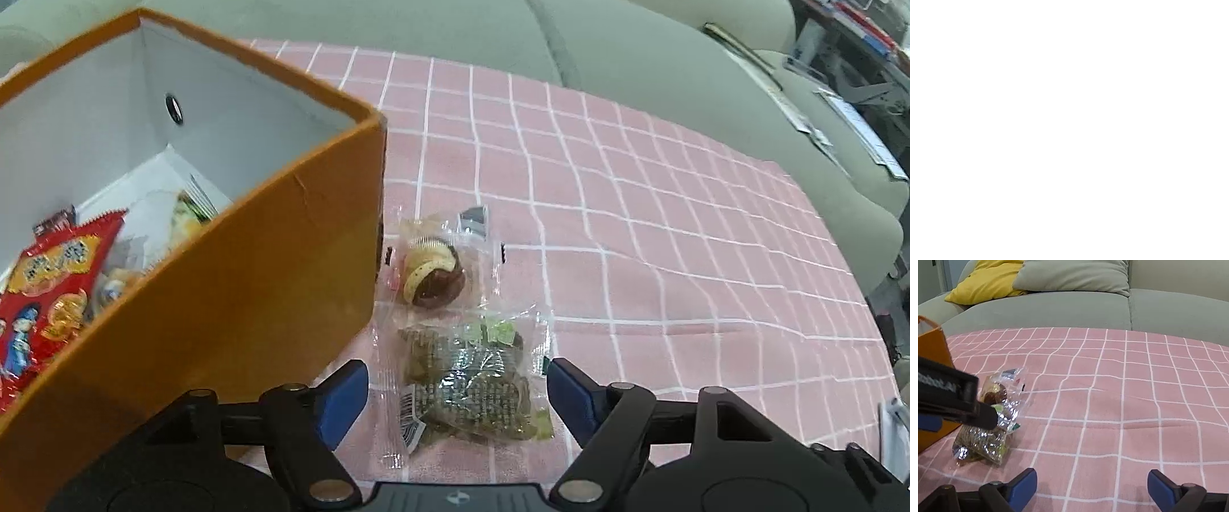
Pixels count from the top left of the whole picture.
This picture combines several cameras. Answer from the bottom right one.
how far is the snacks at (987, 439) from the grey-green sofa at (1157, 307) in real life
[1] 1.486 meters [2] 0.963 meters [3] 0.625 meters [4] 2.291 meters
3
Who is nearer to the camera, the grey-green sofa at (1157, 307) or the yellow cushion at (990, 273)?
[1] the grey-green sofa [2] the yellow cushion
1
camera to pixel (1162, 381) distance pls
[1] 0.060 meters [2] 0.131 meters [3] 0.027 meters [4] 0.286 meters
4
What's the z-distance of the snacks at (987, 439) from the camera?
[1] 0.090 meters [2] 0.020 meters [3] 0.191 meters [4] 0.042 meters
3
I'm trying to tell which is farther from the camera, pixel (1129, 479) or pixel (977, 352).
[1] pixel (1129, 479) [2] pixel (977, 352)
2
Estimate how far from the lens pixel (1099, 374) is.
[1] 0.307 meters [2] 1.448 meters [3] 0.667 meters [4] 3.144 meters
1
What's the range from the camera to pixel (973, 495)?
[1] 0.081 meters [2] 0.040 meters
1
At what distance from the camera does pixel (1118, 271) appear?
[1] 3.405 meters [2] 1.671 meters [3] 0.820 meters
3
